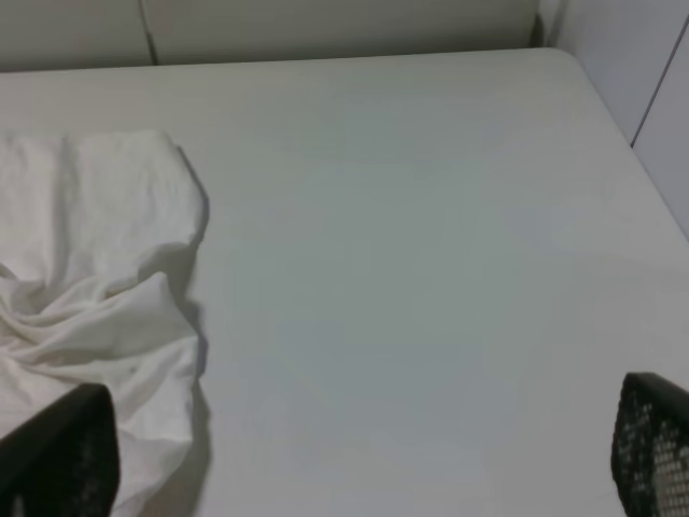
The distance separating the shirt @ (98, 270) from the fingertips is 36.7 cm.
